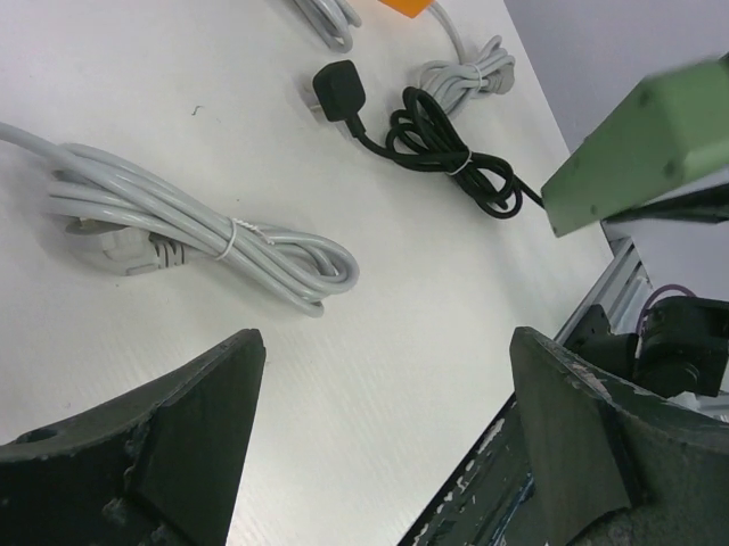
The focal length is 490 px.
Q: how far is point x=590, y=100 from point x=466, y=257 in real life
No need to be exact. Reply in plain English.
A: They're about 42cm apart.
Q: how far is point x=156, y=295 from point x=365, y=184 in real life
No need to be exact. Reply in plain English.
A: They're about 18cm apart.
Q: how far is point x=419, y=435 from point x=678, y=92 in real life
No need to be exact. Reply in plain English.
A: They're about 27cm apart.
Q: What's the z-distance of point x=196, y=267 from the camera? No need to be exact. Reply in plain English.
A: Approximately 28cm.
